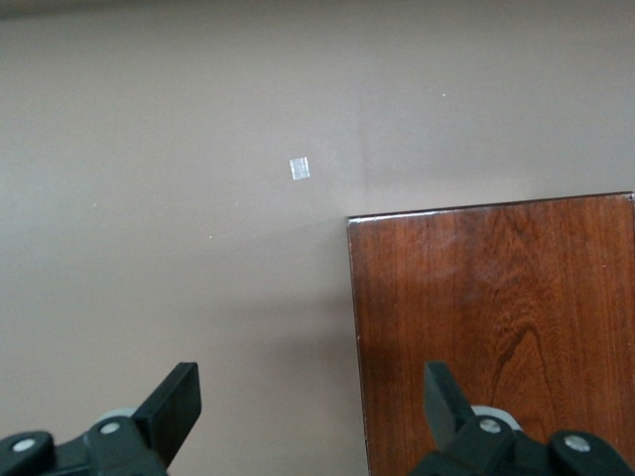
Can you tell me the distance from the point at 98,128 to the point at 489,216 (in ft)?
1.785

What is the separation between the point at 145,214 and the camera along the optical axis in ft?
1.859

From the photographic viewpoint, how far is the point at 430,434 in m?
0.361

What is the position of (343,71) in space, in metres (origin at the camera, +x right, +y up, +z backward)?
(0.033, 0.240, -0.539)

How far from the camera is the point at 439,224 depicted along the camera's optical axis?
0.347 m

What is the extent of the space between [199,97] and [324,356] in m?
0.419

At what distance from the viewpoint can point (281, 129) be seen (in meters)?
0.549

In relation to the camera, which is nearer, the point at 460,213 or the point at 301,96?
the point at 460,213

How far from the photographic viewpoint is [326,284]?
562mm

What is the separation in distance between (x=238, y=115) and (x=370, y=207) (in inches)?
9.09

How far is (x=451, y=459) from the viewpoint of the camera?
0.086 metres

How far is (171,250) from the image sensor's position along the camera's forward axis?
1.866 ft

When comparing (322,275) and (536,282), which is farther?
(322,275)

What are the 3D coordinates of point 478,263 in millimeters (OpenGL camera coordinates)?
(144, -19, -349)

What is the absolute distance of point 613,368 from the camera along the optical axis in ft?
1.150

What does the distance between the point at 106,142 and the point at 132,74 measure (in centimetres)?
10.5

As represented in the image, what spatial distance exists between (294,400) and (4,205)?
20.73 inches

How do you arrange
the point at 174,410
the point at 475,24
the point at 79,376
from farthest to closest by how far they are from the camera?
1. the point at 79,376
2. the point at 475,24
3. the point at 174,410

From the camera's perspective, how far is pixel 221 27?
21.35 inches

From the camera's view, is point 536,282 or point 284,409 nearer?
point 536,282

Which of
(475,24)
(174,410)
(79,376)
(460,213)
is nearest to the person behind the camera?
(174,410)

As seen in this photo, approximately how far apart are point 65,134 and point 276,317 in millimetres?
413

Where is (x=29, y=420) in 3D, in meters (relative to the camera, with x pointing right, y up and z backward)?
(-0.455, -0.279, -0.597)
